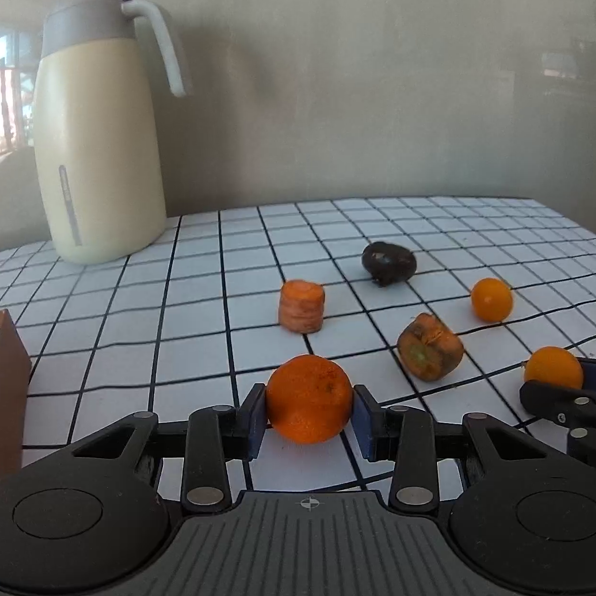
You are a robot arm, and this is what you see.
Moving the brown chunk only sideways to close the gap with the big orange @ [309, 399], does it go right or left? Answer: left
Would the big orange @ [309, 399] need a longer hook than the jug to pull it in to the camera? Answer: no
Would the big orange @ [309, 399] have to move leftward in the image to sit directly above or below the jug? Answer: yes
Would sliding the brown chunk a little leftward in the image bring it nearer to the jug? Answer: yes
